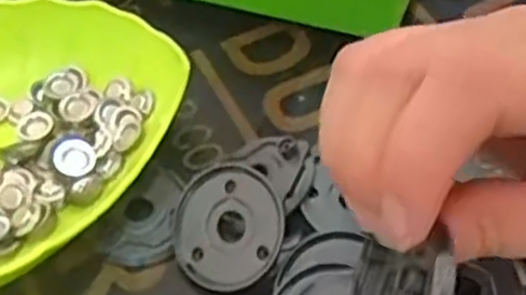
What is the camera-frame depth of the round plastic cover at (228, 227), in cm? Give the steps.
Edges: (228, 162), (228, 293)
True size across the view ≈ 4.5 cm
Size in the image = 293 - 162 = 131 px
Focal length ≈ 810 px
Distance = focal length × true size / size in the image = 810 × 4.5 / 131 = 27.8 cm
